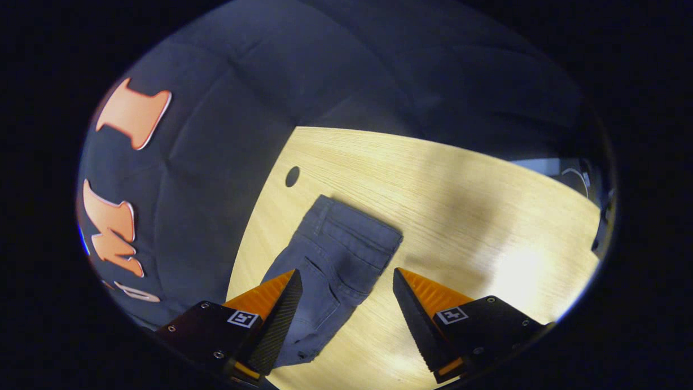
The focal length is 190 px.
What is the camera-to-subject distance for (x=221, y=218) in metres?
0.42

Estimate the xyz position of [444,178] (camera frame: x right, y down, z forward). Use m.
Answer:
(0.106, -0.020, 0.174)

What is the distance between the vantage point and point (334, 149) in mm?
319

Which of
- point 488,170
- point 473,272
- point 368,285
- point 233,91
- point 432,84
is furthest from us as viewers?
point 432,84

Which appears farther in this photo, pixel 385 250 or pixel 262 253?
pixel 262 253

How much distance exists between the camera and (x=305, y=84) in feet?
1.38

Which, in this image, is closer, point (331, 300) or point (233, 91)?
point (331, 300)

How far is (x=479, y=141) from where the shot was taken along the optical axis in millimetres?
467

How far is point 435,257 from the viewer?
0.15 metres

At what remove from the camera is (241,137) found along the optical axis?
1.271 feet

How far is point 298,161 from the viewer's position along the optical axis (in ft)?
1.30

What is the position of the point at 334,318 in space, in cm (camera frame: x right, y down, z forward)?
(-1.5, 18.5, 18.5)

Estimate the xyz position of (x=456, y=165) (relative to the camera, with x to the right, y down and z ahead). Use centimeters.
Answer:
(12.1, -3.7, 16.9)

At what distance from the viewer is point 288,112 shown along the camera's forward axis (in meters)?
0.45

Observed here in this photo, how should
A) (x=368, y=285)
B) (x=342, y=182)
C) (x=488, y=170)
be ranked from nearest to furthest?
(x=488, y=170), (x=368, y=285), (x=342, y=182)

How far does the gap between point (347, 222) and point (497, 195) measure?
17.9 centimetres

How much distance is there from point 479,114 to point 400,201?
541mm

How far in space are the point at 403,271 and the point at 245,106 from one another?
50.5cm

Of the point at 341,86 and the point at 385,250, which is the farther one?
the point at 341,86

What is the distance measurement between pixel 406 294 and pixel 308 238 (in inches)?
7.47

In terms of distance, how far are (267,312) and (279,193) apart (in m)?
0.36

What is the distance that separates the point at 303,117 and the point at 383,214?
44.1cm

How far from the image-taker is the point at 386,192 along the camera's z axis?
0.22 m
